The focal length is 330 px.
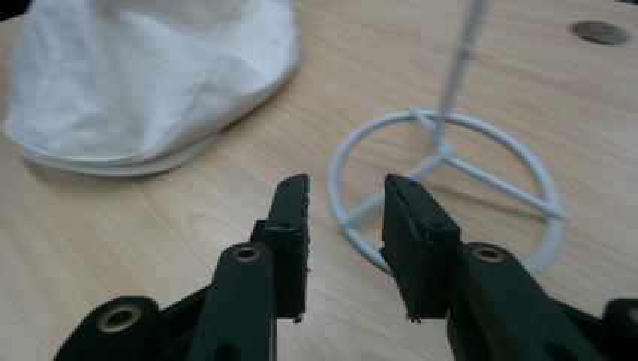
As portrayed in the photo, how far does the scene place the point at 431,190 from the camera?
7.98 inches

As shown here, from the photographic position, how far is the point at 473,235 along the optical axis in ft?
0.595

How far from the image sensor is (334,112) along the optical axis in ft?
0.837

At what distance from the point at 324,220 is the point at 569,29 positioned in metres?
0.326

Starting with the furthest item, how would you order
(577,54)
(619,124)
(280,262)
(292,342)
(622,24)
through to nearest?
1. (622,24)
2. (577,54)
3. (619,124)
4. (292,342)
5. (280,262)

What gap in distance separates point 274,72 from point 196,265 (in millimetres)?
156

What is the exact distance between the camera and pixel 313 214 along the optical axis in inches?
7.69

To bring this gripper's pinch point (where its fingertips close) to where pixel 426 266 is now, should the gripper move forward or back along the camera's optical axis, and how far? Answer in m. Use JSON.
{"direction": "back", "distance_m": 0.038}

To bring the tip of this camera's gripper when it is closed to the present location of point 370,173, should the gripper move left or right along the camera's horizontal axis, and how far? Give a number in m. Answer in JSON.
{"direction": "right", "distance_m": 0.025}

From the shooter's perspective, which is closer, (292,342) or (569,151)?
(292,342)

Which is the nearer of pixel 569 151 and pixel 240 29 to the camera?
pixel 569 151

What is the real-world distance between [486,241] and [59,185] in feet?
0.894

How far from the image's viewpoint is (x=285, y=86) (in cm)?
27.9

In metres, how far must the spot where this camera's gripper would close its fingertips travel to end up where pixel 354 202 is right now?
0.088

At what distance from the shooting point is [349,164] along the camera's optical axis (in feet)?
0.717

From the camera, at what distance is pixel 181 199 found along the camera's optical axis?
20.7 cm

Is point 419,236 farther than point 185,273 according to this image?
No

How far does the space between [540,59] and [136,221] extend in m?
0.350

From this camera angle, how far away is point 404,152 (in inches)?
8.82

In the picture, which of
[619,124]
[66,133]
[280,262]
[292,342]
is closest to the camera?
[280,262]

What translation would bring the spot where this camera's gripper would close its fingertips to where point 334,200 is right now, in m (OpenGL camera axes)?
(0.001, -0.006, -0.084)

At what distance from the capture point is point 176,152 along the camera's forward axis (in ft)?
0.728

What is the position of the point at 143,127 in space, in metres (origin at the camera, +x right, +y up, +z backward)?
(-0.114, 0.035, -0.212)

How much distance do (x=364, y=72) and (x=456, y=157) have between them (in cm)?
11.6

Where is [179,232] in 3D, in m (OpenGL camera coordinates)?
(-0.081, -0.031, -0.192)

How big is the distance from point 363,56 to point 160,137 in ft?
0.636

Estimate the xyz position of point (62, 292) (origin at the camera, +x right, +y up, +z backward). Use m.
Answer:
(-0.135, -0.059, -0.171)
